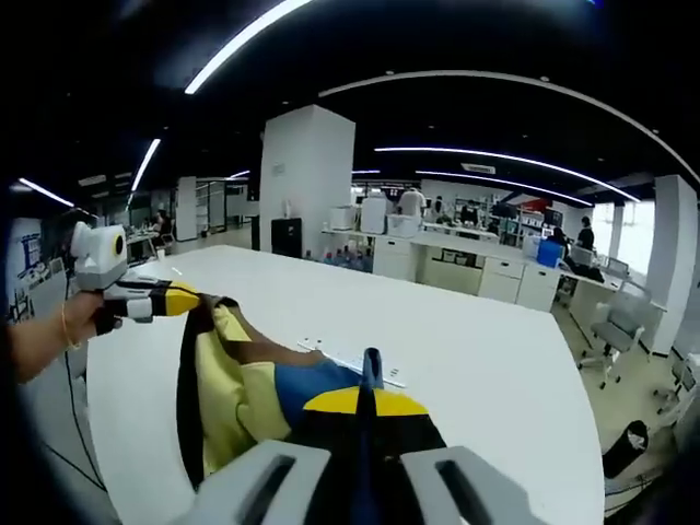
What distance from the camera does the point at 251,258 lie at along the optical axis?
1288 millimetres

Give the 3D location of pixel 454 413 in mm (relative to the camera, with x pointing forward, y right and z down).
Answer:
(340, 166, 236)

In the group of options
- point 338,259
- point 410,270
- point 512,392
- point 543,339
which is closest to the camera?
point 512,392

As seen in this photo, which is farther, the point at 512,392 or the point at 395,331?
the point at 395,331

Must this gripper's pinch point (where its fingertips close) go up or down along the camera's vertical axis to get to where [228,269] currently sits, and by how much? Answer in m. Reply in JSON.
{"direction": "up", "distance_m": 0.119}

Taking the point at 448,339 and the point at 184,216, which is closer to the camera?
the point at 448,339

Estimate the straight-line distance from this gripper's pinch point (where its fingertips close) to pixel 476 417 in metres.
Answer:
0.336

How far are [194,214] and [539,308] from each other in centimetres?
760.2

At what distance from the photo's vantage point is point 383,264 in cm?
247.7

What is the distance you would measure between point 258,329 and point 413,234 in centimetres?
219.3

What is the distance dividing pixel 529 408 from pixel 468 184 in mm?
6346

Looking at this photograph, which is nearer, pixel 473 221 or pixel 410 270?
pixel 410 270

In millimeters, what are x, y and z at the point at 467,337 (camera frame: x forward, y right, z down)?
(587, 297, 156)

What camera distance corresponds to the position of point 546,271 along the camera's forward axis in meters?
1.662

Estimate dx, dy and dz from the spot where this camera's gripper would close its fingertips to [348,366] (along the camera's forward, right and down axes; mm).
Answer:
(344, -39, 127)

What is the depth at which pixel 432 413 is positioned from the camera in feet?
1.133

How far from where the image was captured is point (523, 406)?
0.328 m

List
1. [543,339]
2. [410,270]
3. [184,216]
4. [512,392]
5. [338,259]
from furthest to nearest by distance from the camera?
[184,216] → [338,259] → [410,270] → [543,339] → [512,392]

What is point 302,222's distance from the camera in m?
2.804

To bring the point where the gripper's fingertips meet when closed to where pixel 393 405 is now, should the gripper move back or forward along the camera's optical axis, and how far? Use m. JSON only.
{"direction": "back", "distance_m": 0.036}

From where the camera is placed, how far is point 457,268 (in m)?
4.367

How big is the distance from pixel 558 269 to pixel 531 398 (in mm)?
2055

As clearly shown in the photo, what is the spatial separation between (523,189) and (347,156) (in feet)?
16.326

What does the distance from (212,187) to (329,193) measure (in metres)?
4.583

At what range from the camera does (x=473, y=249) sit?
2.180m

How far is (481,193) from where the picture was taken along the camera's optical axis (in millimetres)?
5334

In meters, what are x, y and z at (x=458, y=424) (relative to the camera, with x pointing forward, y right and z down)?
(0.316, 0.167, 0.246)
